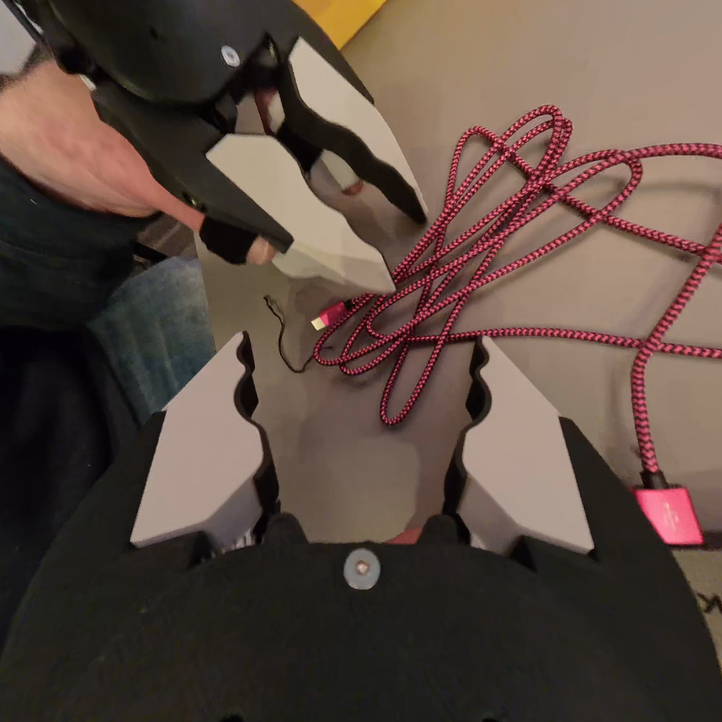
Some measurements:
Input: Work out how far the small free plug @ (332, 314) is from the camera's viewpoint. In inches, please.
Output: It's about 7.0 in away.
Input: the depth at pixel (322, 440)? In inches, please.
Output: Somewhere near 7.1 in.
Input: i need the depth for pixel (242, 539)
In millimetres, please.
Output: About 70 mm.
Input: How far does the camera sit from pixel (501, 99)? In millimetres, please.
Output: Approximately 165 mm.
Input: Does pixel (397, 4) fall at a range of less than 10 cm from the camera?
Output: No.
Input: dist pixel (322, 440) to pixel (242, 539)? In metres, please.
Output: Just about 0.111 m.
